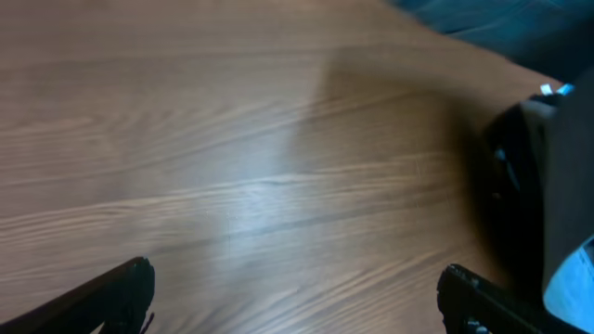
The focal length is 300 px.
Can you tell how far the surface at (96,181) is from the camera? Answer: Close to 0.394 m.
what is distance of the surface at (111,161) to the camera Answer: About 0.404 m from the camera.
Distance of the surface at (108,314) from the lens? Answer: Maybe 0.074 m.
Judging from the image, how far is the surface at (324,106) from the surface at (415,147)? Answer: Approximately 0.179 m.
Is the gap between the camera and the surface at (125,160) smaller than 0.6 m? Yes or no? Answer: yes
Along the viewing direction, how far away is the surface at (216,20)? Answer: 0.492 m or so.
